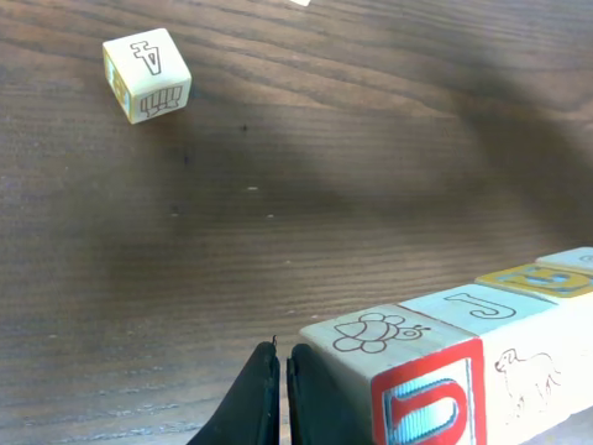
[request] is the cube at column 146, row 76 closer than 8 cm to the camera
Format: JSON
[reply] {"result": false}
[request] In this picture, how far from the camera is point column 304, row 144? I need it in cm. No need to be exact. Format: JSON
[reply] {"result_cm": 24}
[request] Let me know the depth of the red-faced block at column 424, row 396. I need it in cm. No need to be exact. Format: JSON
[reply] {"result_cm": 8}
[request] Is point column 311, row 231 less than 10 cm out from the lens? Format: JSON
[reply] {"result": false}
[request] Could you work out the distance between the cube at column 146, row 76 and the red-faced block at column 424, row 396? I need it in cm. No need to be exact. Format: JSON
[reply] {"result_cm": 17}
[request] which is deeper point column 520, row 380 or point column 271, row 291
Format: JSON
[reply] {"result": "point column 271, row 291"}
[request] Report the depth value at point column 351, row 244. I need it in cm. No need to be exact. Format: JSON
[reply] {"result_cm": 23}
